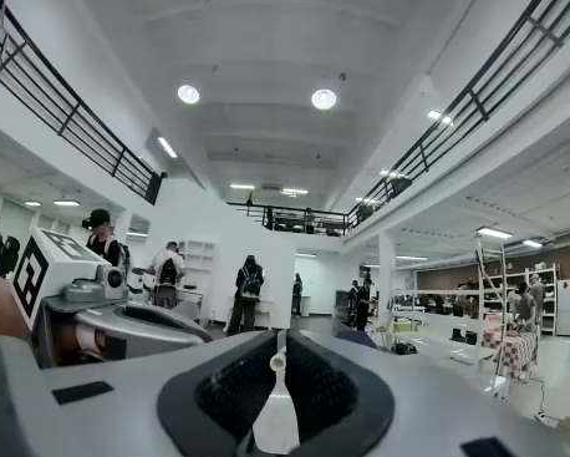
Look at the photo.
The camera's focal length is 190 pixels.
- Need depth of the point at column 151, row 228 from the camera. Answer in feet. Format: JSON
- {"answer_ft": 14.2}
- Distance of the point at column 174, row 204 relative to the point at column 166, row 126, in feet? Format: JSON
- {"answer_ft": 7.8}
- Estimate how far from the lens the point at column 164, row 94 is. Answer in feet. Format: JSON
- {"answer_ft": 13.2}
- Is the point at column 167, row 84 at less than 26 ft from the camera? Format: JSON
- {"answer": true}
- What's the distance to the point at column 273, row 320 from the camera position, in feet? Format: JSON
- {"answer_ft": 13.0}
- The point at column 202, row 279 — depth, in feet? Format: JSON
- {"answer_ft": 13.1}
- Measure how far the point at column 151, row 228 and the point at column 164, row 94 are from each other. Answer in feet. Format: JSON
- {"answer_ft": 12.2}
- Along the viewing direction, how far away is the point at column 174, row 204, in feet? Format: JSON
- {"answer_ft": 14.9}
